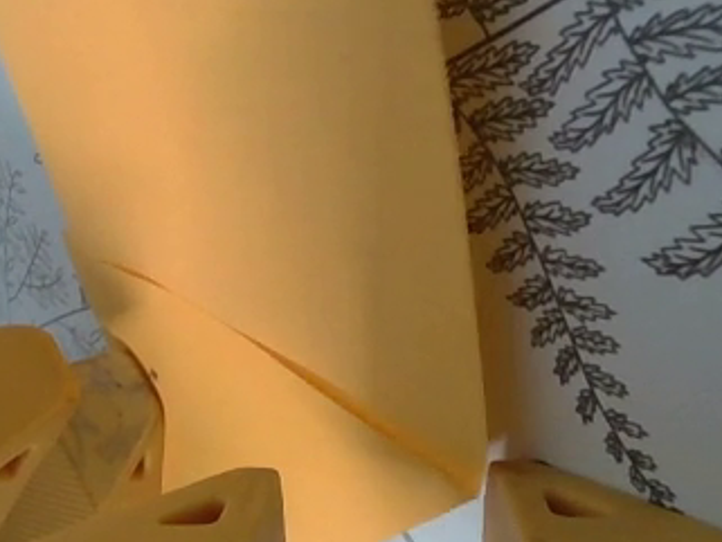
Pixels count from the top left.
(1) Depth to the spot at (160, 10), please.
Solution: 10.1 cm.
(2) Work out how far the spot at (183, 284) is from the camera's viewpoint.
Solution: 12.7 cm.
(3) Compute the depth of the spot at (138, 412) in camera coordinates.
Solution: 15.8 cm.
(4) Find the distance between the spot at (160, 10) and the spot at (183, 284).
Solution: 4.1 cm.
